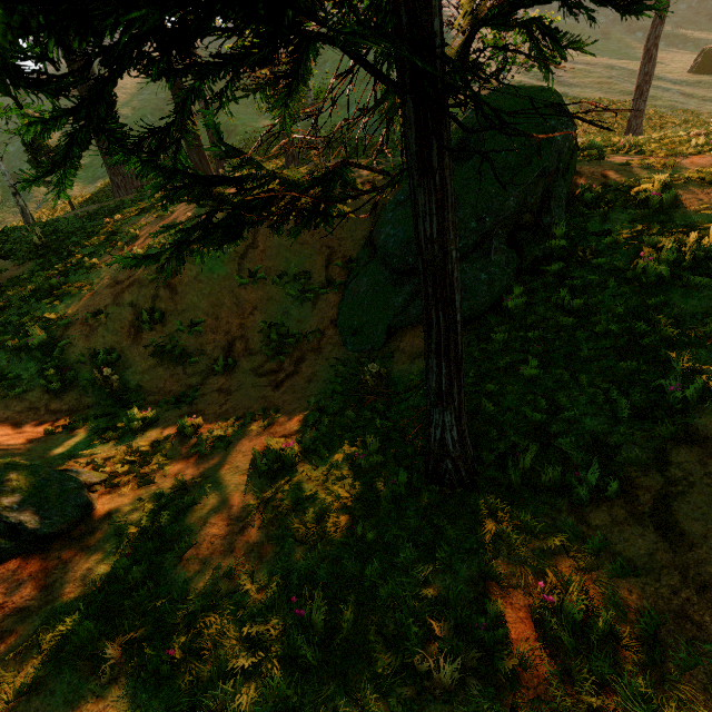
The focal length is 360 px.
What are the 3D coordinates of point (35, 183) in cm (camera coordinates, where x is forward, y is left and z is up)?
(242, 218, 117)

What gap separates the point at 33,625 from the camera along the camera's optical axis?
3645 millimetres

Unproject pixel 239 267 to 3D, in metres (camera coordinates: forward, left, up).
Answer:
(9.73, 3.18, 2.42)

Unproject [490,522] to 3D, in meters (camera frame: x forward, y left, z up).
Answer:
(4.17, -1.57, -1.95)

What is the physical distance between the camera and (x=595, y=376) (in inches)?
212

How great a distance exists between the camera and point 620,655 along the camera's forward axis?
9.55 feet

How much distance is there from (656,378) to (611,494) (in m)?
2.03

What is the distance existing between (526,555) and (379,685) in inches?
74.2

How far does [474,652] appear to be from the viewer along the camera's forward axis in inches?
118

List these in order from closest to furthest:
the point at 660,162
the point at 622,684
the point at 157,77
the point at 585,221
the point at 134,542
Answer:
1. the point at 157,77
2. the point at 622,684
3. the point at 134,542
4. the point at 585,221
5. the point at 660,162

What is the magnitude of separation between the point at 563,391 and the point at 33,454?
30.2 feet

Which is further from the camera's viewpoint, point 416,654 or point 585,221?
point 585,221

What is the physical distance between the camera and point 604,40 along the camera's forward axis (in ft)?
187

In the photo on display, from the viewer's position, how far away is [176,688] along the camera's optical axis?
9.91 ft

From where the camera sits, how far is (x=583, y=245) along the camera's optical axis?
6.87 meters

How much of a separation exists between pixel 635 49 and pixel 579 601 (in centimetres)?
8026

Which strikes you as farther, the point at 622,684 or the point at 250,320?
the point at 250,320

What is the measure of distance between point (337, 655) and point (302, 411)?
4282mm

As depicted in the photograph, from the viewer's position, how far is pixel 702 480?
3.89 meters

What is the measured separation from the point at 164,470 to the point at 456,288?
544 centimetres

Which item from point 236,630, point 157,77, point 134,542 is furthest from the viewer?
point 134,542

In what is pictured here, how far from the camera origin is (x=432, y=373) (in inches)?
164

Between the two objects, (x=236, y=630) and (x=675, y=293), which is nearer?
(x=236, y=630)
